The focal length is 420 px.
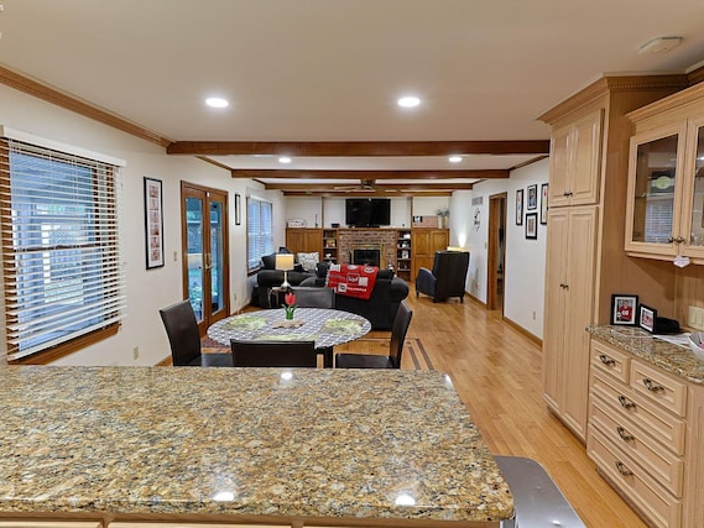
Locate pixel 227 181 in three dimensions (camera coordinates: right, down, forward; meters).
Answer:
(-1.88, -1.25, 6.39)

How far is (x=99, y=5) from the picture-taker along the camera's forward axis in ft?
5.66

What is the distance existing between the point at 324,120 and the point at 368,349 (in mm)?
2752

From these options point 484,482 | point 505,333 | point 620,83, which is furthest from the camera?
point 505,333

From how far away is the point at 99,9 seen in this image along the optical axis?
69.0 inches

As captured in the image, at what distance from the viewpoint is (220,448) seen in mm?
1032

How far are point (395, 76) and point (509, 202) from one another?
4604 millimetres

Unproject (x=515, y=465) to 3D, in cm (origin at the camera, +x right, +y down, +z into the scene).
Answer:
(56, 69, 144)

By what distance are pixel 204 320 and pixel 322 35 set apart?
4.45 m

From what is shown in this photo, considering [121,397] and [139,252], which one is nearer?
[121,397]

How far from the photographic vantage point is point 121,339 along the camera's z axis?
146 inches

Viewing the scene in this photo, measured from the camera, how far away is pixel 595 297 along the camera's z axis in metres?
2.64

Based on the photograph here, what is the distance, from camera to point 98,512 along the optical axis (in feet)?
2.83

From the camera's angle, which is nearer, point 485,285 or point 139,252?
point 139,252

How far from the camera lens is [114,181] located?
3552 mm

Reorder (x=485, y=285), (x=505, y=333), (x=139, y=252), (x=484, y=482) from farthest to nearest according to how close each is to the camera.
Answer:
(x=485, y=285), (x=505, y=333), (x=139, y=252), (x=484, y=482)

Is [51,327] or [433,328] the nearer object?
[51,327]

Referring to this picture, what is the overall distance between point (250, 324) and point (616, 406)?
232cm

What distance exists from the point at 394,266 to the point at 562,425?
794cm

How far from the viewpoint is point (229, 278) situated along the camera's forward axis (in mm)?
6532

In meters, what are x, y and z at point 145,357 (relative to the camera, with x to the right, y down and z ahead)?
(-2.01, 0.91, 4.11)

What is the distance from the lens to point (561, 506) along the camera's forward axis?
4.13 ft

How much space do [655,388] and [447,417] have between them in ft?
4.63
